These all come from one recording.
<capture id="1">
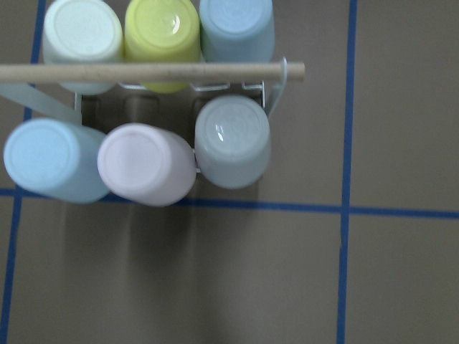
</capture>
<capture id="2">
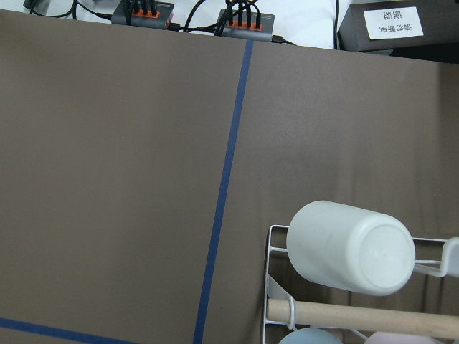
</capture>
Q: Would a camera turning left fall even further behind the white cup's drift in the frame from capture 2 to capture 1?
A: no
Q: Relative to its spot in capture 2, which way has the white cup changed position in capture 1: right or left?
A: left
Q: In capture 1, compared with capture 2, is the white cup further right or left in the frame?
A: left
